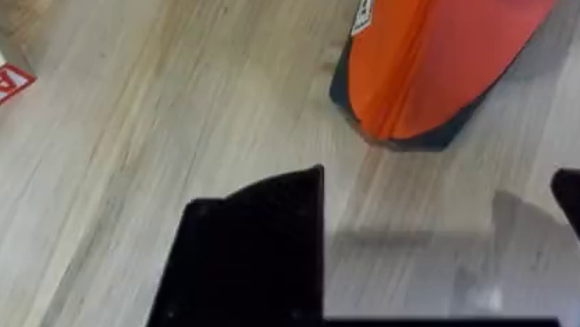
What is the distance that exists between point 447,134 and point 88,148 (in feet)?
0.704

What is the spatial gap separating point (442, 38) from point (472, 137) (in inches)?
3.18

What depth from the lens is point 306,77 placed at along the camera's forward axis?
30.8 centimetres

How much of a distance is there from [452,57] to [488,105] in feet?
0.218

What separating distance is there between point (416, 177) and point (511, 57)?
0.083 m

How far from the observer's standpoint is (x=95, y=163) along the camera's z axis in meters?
0.314

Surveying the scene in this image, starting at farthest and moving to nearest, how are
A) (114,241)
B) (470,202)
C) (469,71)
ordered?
1. (114,241)
2. (470,202)
3. (469,71)

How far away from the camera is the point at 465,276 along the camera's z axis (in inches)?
10.83

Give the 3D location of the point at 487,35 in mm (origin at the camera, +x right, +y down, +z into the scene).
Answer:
(99, -64, 245)

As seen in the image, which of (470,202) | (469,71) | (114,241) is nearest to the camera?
(469,71)

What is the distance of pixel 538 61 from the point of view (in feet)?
0.958

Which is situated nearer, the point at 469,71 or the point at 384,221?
the point at 469,71

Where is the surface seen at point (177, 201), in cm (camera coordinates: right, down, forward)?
(-6.5, 2.2, 30.4)

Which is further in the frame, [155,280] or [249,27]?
[249,27]

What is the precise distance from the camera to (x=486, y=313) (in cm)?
27.0

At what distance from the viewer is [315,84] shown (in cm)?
30.7

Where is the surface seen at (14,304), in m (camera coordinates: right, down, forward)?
(-0.156, 0.079, 0.304)

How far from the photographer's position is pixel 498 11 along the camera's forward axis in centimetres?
24.0

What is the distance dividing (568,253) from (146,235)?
237mm

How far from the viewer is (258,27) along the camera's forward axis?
1.045ft

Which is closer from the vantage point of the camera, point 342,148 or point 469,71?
point 469,71

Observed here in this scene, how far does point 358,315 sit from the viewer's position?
0.279 meters

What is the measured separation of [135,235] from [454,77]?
199 mm
